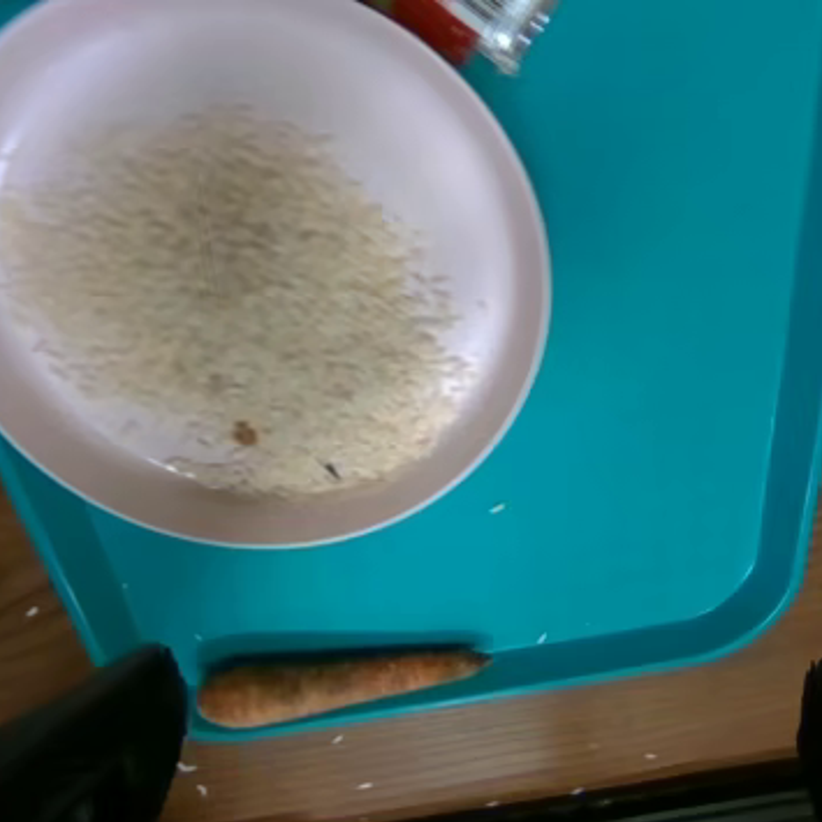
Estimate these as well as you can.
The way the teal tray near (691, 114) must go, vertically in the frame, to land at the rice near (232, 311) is down.
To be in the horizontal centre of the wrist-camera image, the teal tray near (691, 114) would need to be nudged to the left.
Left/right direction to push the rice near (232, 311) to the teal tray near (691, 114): right.
